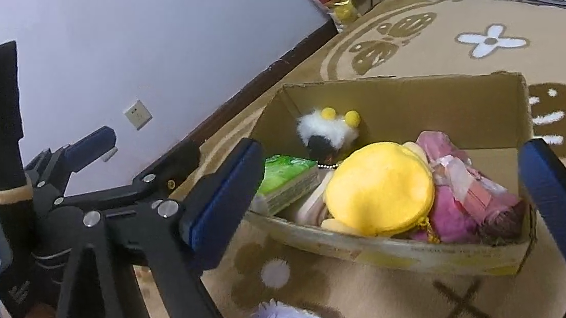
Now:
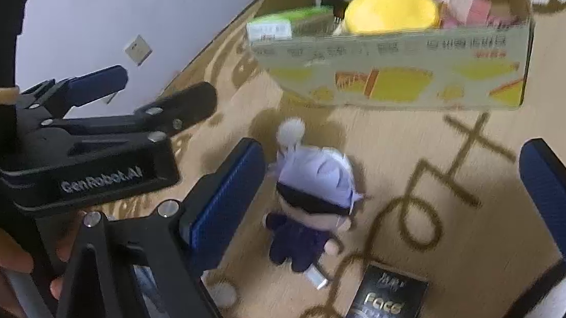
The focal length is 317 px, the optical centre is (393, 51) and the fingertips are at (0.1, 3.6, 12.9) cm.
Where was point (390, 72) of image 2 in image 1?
[374, 253]
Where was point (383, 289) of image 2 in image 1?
out of view
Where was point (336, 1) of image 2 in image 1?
[324, 146]
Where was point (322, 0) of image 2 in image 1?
[309, 142]
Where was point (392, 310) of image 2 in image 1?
out of view
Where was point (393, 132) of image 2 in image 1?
[379, 291]
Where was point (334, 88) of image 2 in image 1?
[318, 249]
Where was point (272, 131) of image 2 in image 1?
[257, 268]
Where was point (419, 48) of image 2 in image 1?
[403, 249]
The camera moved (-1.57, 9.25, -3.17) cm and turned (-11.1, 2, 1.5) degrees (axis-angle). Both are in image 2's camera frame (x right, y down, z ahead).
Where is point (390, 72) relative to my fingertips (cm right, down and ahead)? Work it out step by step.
Same point in image 1: (374, 253)
Lens distortion: too large to triangulate
Depth by eye: about 25.8 cm
Right of the camera = (x - centre x) * depth / focal length = (390 - 393) * 25.8 / 317 = -0.2 cm
Down from the camera = (y - centre y) * depth / focal length = (72 - 51) * 25.8 / 317 = 1.7 cm
Offset = (right, down, depth) - fingertips = (-0.2, 1.7, 25.8) - (0.1, 3.6, 12.9) = (-0.3, -1.9, 12.9) cm
Would closing now pinch that exact spot? no
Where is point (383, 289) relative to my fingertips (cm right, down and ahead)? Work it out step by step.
Same point in image 1: out of view, so can't triangulate
Depth by eye: about 17.8 cm
Right of the camera: about -0.7 cm
Down from the camera: about 16.8 cm
Offset = (right, down, depth) - fingertips = (-0.7, 16.8, 17.8) - (0.1, 3.6, 12.9) = (-0.8, 13.2, 4.9) cm
Would closing now pinch that exact spot? no
